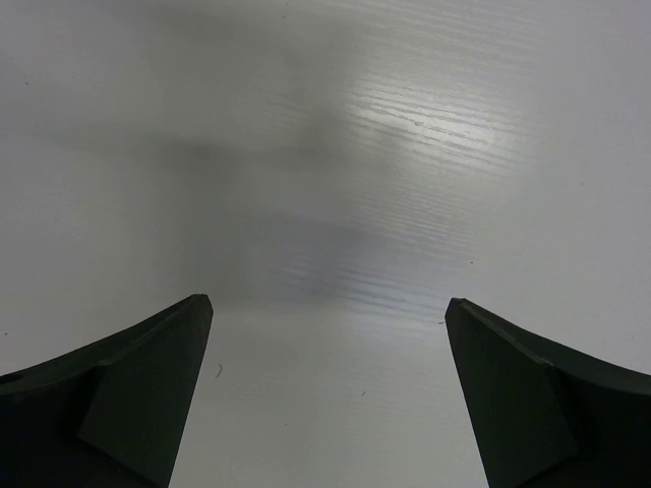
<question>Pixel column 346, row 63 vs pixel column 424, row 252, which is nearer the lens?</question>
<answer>pixel column 346, row 63</answer>
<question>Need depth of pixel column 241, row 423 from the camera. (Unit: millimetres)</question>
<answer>259</answer>
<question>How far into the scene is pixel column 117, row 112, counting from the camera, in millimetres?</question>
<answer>190</answer>
